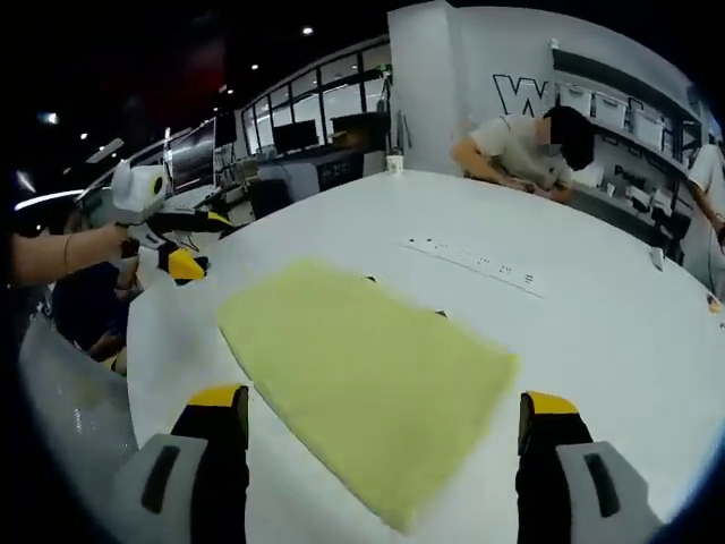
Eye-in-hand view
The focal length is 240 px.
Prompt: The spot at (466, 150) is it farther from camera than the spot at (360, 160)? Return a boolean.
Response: false

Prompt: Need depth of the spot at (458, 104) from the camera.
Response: It's roughly 1.78 m from the lens.

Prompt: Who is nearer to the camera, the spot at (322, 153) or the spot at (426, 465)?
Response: Closer: the spot at (426, 465)

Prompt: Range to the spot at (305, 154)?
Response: Depth: 2.14 m.

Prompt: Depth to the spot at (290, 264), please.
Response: 0.43 m from the camera.

